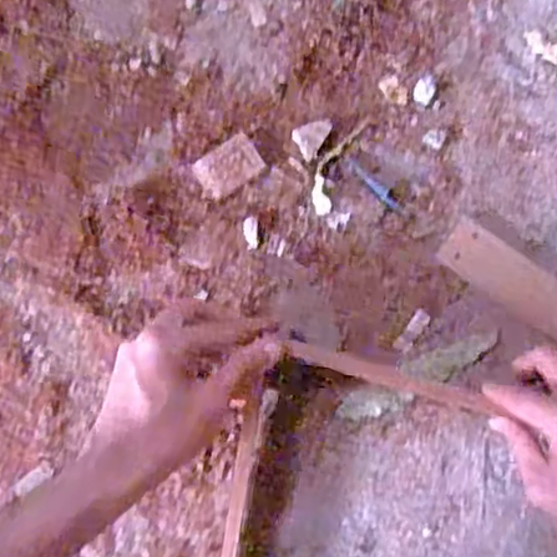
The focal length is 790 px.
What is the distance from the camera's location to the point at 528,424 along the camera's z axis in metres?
0.480

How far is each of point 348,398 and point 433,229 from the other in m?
0.134

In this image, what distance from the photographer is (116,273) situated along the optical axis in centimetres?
57.1

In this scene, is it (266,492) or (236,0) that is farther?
(236,0)

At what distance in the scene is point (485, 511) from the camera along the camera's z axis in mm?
530

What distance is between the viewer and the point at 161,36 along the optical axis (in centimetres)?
59.8

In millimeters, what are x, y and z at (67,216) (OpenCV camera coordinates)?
(-148, -44, 579)

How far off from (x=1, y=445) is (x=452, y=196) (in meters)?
0.359

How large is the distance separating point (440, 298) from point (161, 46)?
0.276 m

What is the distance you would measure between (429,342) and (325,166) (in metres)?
0.145

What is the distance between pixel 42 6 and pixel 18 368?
266 mm

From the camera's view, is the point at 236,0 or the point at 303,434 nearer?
the point at 303,434

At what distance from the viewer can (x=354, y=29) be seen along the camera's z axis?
585 millimetres

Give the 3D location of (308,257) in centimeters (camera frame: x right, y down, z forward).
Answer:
(2.2, -1.5, 56.4)

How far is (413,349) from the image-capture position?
0.552m

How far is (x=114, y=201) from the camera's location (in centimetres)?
57.7

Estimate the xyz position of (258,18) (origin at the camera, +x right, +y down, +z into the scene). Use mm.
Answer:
(-14, -193, 593)

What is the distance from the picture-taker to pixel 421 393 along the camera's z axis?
0.545 meters

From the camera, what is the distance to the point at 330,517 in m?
0.534

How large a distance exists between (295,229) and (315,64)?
125 millimetres
